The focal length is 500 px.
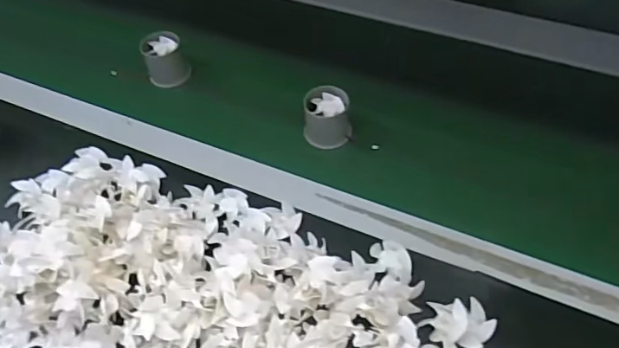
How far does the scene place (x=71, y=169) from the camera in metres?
0.560

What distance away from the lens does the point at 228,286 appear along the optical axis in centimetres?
43.2

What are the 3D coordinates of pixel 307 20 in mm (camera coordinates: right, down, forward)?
(-3, -258, 828)

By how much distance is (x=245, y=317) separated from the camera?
1.394 feet

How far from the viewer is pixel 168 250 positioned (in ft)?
1.563

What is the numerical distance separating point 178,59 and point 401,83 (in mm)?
358

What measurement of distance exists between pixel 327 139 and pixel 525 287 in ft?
0.841

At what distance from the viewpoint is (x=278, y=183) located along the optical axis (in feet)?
1.770

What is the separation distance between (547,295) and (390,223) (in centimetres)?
15.7

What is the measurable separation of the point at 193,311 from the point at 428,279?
0.217 metres

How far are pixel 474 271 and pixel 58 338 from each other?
1.283 feet

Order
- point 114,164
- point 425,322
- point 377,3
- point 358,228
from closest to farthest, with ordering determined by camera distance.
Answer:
point 425,322 < point 358,228 < point 114,164 < point 377,3

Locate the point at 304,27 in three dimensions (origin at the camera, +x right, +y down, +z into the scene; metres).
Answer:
(-0.009, -0.248, 0.834)

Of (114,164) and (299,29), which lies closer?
(114,164)

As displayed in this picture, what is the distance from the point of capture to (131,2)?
35.06 inches

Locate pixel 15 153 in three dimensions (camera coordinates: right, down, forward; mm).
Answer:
(-367, -25, 623)

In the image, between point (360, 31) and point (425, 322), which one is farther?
point (360, 31)

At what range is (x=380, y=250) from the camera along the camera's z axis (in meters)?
0.483

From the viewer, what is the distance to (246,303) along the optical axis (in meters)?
0.430

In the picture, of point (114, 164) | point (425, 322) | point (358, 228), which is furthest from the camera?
point (114, 164)

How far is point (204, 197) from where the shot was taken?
1.759 feet

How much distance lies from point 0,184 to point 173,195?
0.233 m

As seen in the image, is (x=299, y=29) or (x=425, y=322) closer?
(x=425, y=322)
